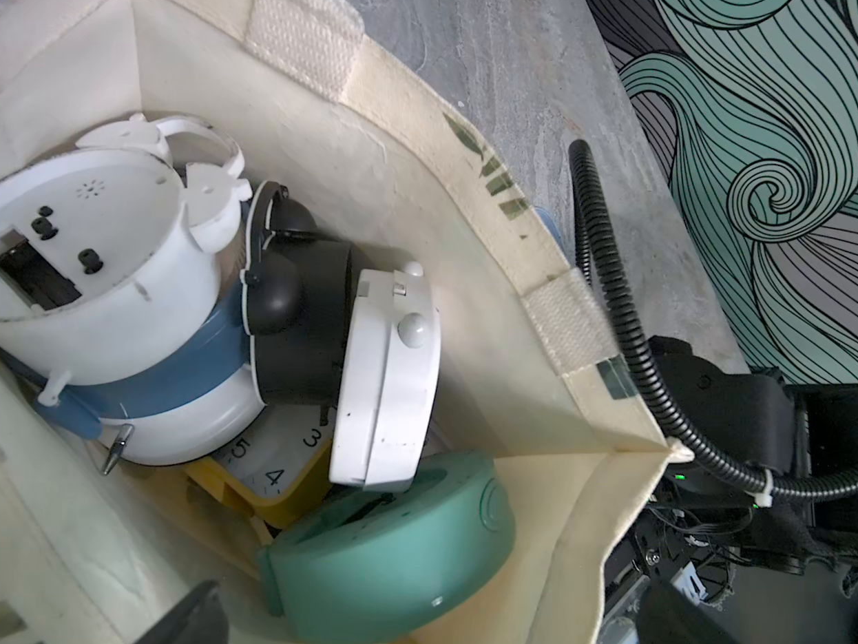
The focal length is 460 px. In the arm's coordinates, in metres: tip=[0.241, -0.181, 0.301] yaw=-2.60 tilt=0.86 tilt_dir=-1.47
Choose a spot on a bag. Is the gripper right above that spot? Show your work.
Bag: at (569, 552)
Going straight down, the gripper lands at: (282, 518)
Error right in the image ≈ 0.088 m
Error up in the image ≈ -0.006 m
Image right, in the arm's axes = (cos(yaw), sin(yaw)) = (cos(-2.60), sin(-2.60)) = (-0.857, -0.516)
Image up, in the arm's axes = (-sin(yaw), cos(yaw)) = (0.516, -0.857)
Move = error right * image right + error up * image up = 0.088 * (-0.857, -0.516) + (-0.006) * (0.516, -0.857) = (-0.079, -0.040) m
New position = tip + move = (0.241, -0.181) + (-0.079, -0.040) = (0.162, -0.221) m
Distance to move = sqrt((-0.079)^2 + (-0.040)^2) = 0.089 m
Lined up (within 0.02 m)? 0.089 >= 0.02, so no
